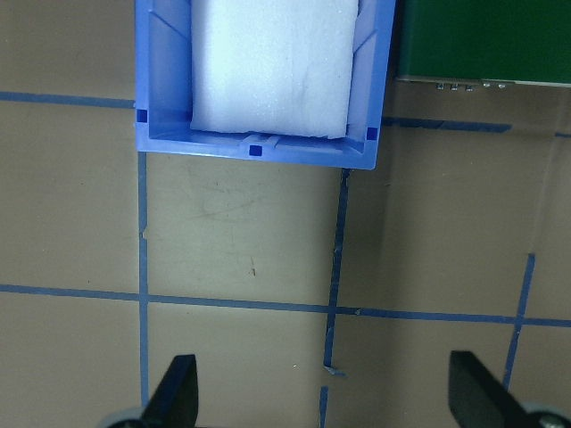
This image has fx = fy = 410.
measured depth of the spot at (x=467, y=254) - 50.1 cm.
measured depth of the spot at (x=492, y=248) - 49.9 cm.
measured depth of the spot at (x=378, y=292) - 51.3 cm.
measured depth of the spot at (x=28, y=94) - 45.7 cm.
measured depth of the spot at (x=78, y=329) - 52.5 cm.
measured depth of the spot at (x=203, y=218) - 49.0 cm.
